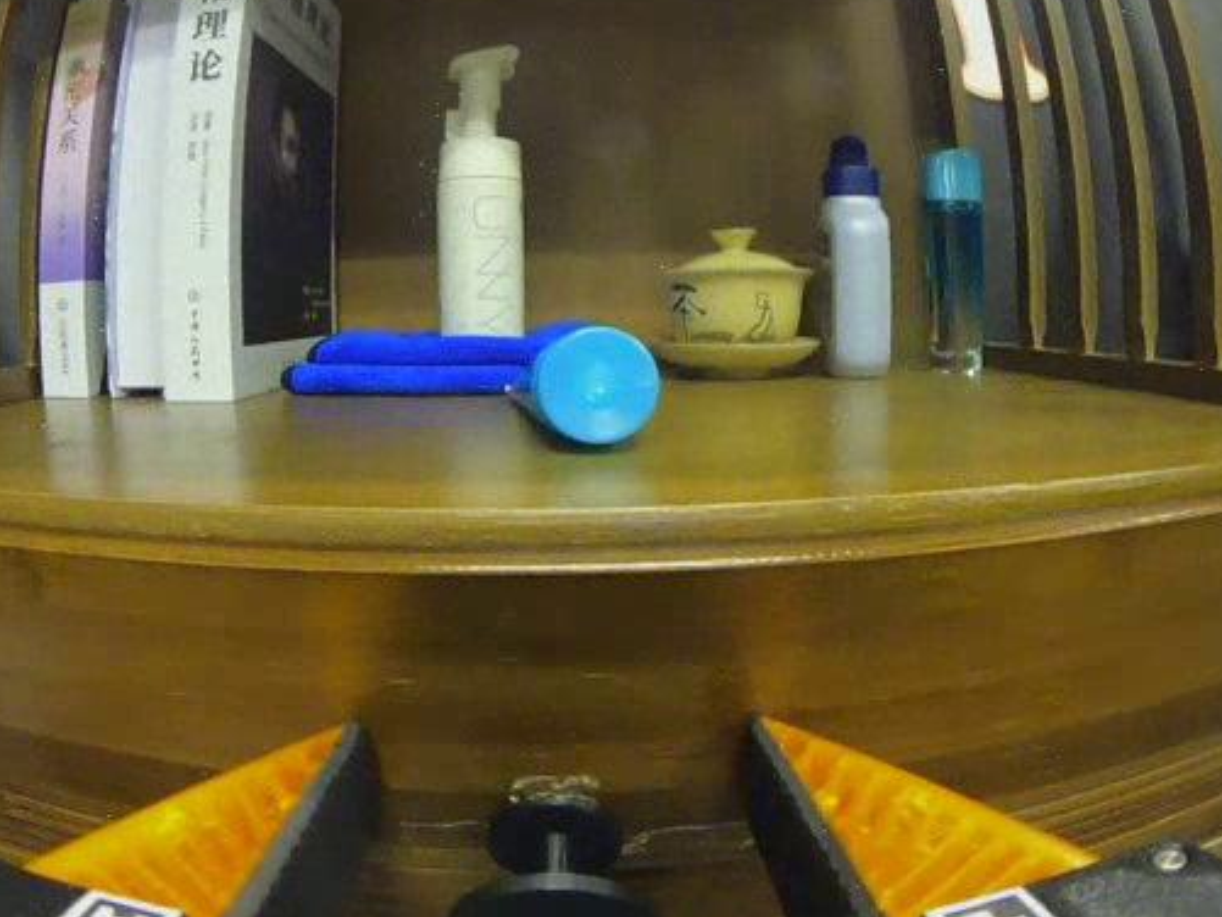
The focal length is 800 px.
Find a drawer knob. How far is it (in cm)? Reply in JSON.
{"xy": [554, 903], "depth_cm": 10.5}
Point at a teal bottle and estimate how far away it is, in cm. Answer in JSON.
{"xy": [954, 257], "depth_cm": 40.9}
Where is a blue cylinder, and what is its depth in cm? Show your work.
Pixel: (593, 384)
Opposite edges: (532, 360), (652, 413)
Apparent size = √((652 - 532)² + (413 - 360)²) = 131 px
True size ≈ 3.6 cm
Depth = focal length × true size / apparent size = 800 × 3.6 / 131 = 22.0 cm
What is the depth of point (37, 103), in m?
0.32
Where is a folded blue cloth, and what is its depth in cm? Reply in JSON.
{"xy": [415, 352], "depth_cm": 35.3}
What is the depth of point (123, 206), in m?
0.32
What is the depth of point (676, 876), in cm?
14.8
